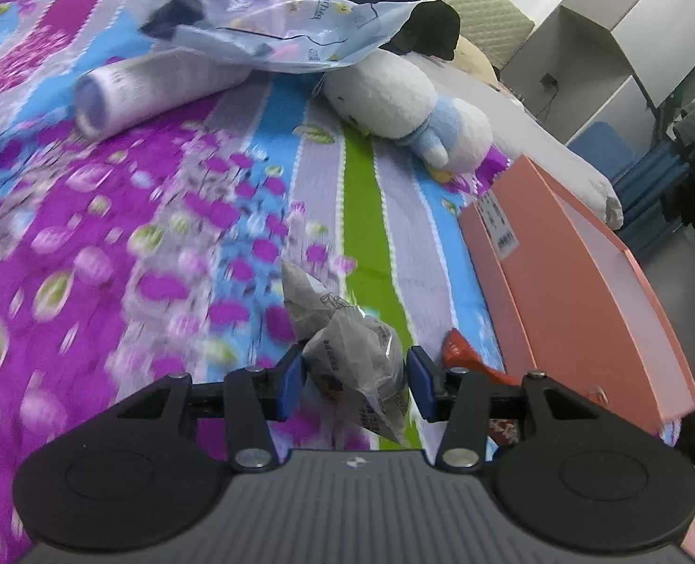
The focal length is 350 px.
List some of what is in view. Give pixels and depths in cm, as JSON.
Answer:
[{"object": "bedsheet", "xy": [171, 240], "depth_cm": 18.7}, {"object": "grey packet", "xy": [355, 367], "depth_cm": 12.9}]

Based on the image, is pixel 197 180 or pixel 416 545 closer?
pixel 416 545

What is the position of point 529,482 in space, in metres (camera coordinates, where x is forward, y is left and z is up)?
(0.049, -0.032, -0.036)

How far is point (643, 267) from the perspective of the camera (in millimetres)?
1827

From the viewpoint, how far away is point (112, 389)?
0.126 metres

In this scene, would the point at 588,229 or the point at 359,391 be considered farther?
the point at 588,229

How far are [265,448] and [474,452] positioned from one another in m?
0.042

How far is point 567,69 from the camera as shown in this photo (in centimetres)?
160.5

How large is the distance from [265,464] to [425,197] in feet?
1.204

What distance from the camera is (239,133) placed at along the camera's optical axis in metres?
0.287

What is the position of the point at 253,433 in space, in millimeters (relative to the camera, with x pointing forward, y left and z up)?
(69, 20, -33)

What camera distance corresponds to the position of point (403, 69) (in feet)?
1.100

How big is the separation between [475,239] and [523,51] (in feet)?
6.505

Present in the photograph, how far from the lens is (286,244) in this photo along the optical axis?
246 mm

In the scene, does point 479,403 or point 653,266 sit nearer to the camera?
point 479,403

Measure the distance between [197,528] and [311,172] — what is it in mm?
298

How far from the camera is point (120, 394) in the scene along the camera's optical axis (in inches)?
5.02

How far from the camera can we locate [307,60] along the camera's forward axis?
27.9cm
